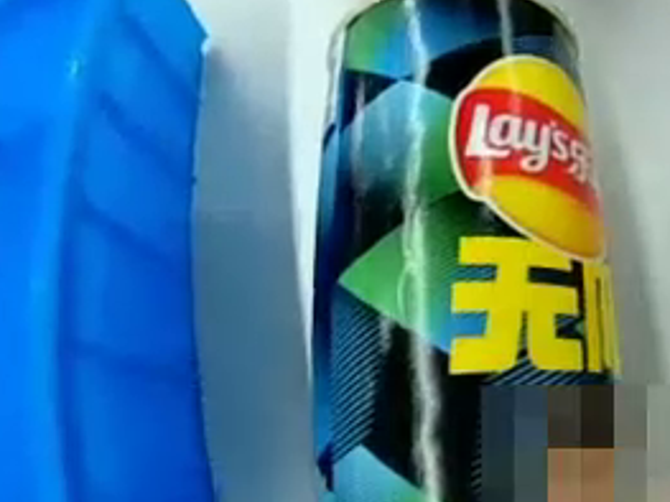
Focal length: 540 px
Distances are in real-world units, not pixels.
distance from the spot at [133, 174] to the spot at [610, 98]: 154 mm
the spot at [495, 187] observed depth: 92 mm
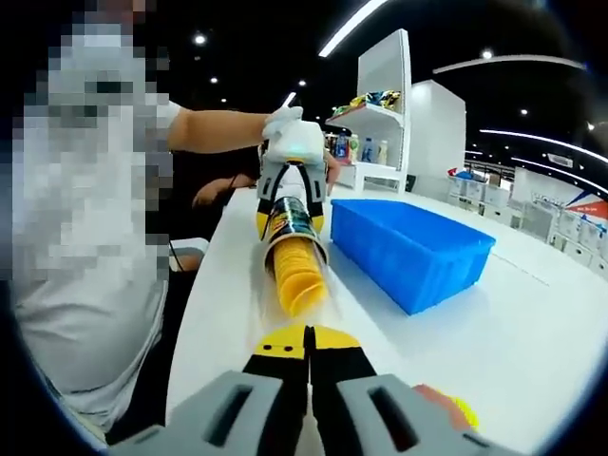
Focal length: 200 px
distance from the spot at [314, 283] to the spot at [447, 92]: 3721 mm
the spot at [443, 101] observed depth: 2156 mm
